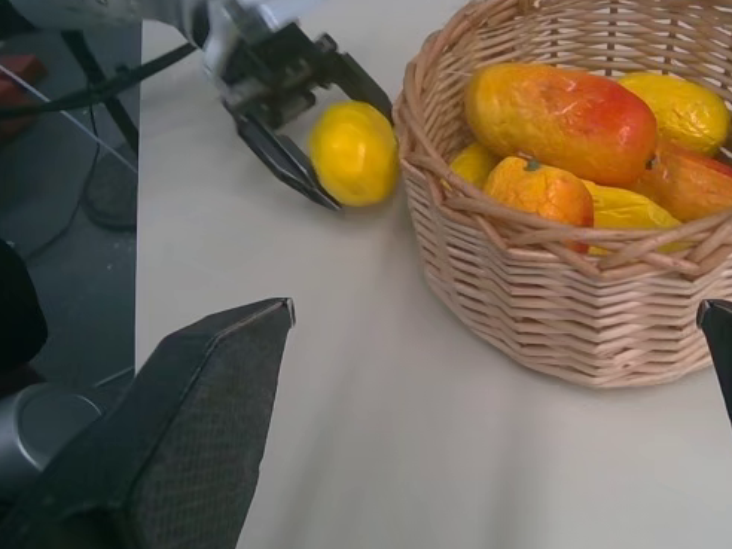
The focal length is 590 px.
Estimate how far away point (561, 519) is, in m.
0.24
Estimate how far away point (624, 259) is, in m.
0.20
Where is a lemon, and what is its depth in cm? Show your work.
Position in the image: (353, 148)
Edge pixels: (348, 101), (360, 206)
Apparent span = √((360 - 348)² + (206 - 101)²) = 106 px
Real span ≈ 5.5 cm
Depth = focal length × real span / apparent span = 590 × 5.5 / 106 = 30.6 cm
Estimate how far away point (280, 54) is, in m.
0.31
